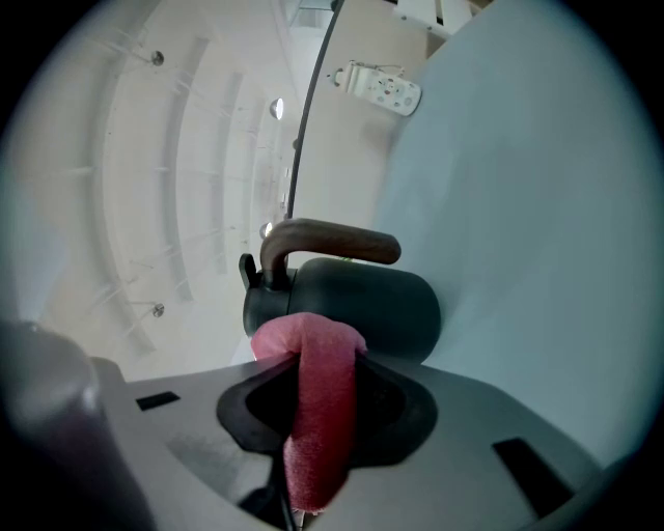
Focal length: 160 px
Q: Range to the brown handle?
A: 0.11 m
